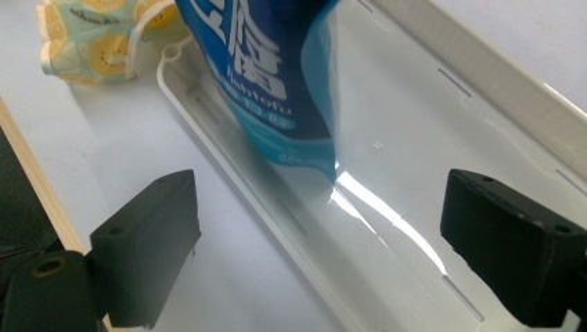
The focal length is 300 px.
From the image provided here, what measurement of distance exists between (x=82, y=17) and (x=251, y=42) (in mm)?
183

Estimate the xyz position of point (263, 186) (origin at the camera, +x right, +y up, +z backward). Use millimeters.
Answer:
(-23, -16, -237)

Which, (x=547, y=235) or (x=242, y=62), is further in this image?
(x=242, y=62)

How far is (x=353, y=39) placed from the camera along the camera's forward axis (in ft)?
0.886

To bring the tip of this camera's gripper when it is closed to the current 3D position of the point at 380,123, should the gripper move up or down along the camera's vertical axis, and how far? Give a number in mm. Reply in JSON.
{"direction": "up", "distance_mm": 41}

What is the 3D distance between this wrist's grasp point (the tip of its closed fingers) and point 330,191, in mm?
122

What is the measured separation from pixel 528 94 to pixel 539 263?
206 mm

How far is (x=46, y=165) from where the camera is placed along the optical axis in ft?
0.861

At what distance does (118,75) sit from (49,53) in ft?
0.158

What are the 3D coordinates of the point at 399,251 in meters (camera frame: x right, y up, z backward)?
(0.076, -0.061, -0.215)

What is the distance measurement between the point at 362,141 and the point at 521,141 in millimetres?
122

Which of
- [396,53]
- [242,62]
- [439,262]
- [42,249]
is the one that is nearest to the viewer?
[242,62]

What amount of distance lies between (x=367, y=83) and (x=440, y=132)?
0.071 metres

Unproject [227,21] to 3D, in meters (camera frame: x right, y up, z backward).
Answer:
(-0.025, 0.055, -0.114)

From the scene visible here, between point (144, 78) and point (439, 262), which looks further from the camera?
point (144, 78)

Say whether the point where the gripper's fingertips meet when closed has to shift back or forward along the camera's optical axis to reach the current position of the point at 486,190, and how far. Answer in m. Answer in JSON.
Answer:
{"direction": "back", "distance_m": 0.034}

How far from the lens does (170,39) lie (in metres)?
0.245

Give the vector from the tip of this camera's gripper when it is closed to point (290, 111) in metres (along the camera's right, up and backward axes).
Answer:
(-0.010, 0.032, -0.027)

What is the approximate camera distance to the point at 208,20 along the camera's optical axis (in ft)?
0.404

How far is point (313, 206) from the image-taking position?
0.229m

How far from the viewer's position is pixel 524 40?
0.851ft

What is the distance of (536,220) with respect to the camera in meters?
0.065

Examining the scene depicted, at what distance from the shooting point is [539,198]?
8.57 inches

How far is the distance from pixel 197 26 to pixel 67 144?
8.28 inches

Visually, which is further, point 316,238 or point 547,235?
point 316,238

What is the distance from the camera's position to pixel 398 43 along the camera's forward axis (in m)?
0.265

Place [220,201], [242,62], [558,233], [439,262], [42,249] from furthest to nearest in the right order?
[42,249] > [220,201] > [439,262] > [242,62] > [558,233]
